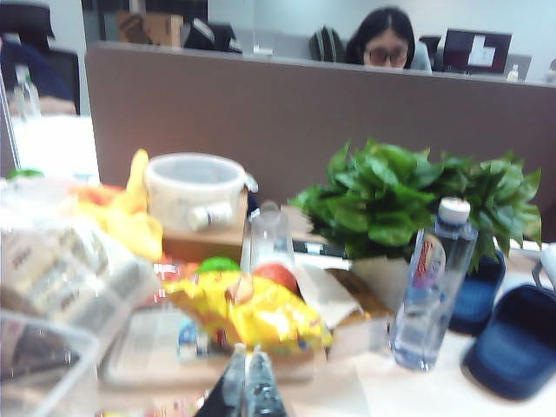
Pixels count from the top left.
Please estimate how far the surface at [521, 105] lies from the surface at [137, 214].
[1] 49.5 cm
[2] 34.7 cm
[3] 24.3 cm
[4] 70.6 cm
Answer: [4] 70.6 cm
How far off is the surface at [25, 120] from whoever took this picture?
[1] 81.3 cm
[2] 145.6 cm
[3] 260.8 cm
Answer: [2] 145.6 cm
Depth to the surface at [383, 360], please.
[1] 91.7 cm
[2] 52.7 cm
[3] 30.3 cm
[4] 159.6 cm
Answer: [2] 52.7 cm
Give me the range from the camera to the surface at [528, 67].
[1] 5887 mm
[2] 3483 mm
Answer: [2] 3483 mm
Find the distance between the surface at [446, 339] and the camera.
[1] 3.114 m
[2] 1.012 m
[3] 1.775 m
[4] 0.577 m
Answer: [4] 0.577 m
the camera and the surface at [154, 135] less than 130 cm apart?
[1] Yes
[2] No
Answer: [1] Yes
